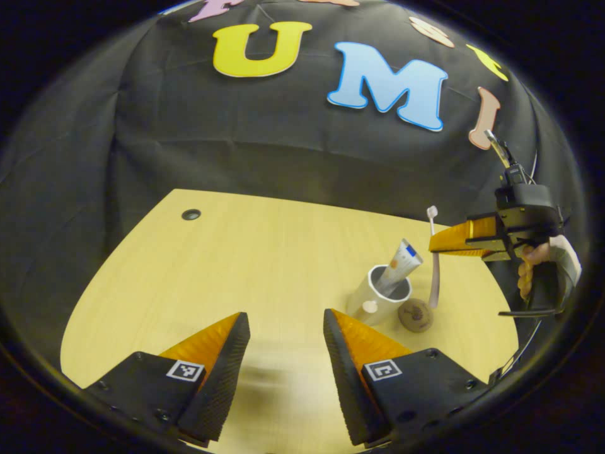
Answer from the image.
Going straight from the round brown coaster seen at <416, 314> to the toothpaste tube seen at <400, 265> covers 18.7 centimeters.
In camera coordinates, the toothpaste tube seen at <400, 265> has a depth of 27.3 centimeters.
In camera coordinates, the wooden desktop seen at <237, 265> has a depth of 39.3 centimeters.
Ranking the round brown coaster seen at <416, 314> and the surface at <160, 143> by depth, the farther comes out as the surface at <160, 143>.
